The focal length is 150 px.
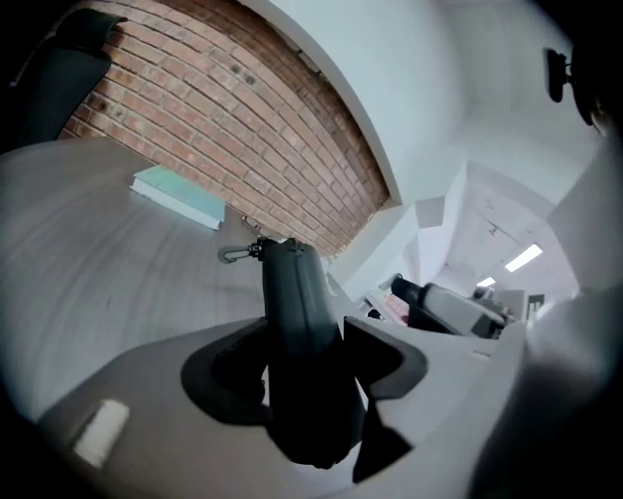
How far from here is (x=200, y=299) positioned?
183 mm

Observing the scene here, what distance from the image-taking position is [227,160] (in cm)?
47.0

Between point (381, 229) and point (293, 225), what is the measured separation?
62.8cm

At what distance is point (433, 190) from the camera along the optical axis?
2.568ft

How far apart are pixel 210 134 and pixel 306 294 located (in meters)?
0.627

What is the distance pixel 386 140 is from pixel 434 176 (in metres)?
0.556

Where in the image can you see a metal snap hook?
(235,254)

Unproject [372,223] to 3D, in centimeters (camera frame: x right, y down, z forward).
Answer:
(47.4, -17.6, 103.3)

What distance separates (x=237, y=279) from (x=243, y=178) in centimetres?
44.5

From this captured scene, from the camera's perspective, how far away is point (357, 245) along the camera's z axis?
104.7cm

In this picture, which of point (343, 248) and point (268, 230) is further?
point (343, 248)

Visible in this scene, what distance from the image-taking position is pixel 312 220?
2.691ft

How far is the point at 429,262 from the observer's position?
7.696ft

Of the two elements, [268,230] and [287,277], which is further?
[268,230]

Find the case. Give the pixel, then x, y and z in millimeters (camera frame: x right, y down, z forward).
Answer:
(293,293), at (-11, 36, 109)

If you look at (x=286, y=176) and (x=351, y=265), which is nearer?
(x=286, y=176)

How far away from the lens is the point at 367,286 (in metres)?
1.217

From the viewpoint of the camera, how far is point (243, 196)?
57.7 centimetres

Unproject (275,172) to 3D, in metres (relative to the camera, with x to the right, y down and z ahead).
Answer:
(-0.140, -0.320, 0.586)
